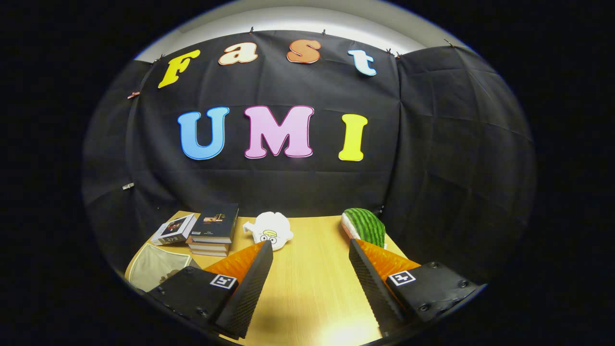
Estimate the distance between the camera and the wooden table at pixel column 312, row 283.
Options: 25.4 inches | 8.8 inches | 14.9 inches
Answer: 14.9 inches
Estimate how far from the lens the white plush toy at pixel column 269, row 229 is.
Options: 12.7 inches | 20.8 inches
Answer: 20.8 inches
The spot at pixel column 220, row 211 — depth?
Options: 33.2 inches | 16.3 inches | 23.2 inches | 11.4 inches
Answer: 23.2 inches
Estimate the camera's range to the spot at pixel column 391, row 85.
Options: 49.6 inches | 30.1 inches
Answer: 30.1 inches
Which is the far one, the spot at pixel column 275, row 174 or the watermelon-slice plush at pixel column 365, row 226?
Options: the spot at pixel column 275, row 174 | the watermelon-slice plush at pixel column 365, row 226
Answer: the spot at pixel column 275, row 174
